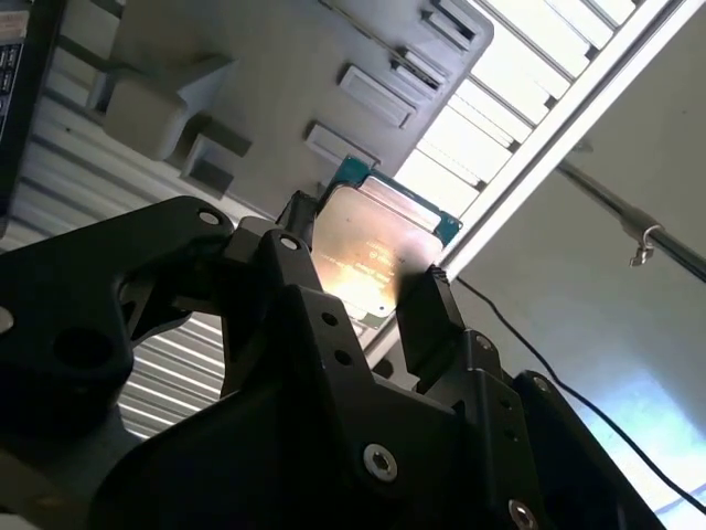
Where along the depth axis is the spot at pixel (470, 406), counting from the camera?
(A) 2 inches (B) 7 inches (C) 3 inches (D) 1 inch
(C) 3 inches
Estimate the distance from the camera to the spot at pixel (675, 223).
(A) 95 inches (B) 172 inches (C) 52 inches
(C) 52 inches
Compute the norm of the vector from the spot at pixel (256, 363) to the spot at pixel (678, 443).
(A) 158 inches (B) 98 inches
(B) 98 inches
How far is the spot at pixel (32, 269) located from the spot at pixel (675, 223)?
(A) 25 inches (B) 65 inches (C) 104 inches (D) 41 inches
(B) 65 inches
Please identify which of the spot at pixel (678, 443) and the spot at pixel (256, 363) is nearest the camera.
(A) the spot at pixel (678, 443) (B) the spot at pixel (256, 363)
(B) the spot at pixel (256, 363)
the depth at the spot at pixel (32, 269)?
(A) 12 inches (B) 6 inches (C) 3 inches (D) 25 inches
(C) 3 inches
